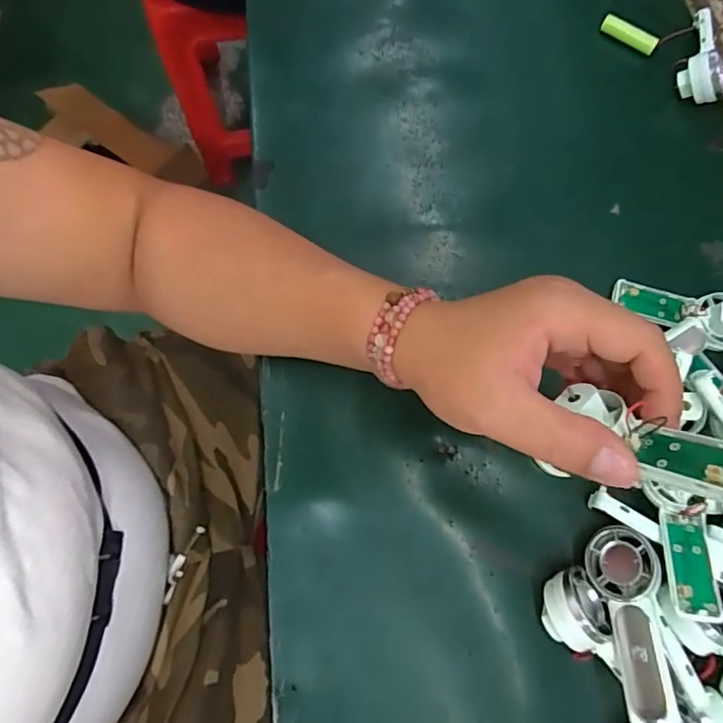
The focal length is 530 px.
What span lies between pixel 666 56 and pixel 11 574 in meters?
0.573

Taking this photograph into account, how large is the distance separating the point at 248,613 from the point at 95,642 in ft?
0.421

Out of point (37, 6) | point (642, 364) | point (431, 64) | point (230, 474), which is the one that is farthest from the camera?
point (37, 6)

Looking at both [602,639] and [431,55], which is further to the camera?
[431,55]

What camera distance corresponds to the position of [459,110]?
1.329 feet

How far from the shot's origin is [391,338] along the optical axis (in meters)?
0.272

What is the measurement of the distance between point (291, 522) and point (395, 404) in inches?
3.95

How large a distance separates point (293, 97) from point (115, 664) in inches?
17.07

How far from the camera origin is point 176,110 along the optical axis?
123.2 cm

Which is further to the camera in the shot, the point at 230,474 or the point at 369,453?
the point at 230,474

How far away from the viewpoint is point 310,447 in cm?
37.4

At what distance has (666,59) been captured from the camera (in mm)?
391

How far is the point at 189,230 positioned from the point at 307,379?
4.98 inches

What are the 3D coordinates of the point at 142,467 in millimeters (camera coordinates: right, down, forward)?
(-166, 77, 446)

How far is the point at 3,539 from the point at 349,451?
0.192 metres

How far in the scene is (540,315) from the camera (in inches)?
8.93

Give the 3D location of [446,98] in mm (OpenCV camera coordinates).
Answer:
(72, -221, 410)

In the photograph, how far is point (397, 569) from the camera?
357mm

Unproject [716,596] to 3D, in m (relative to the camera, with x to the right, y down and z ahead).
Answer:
(0.195, 0.125, 0.293)

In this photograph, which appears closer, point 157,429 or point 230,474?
point 157,429

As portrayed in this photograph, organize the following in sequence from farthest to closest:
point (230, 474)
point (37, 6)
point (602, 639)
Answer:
point (37, 6) > point (230, 474) > point (602, 639)

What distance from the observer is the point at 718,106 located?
37.5 cm

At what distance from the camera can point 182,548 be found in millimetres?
429
